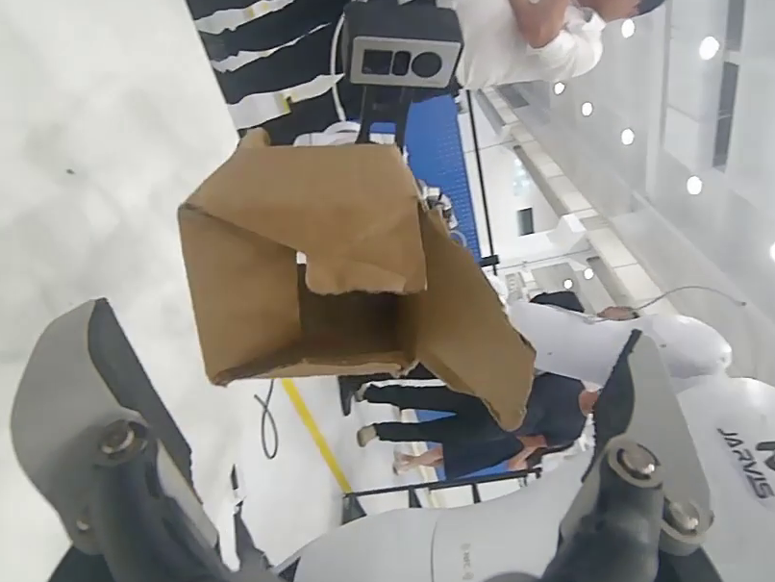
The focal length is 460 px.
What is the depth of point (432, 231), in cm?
15.7
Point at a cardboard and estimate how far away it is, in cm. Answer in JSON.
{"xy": [269, 194], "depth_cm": 15.9}
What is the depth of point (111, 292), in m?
0.371
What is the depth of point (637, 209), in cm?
521.7
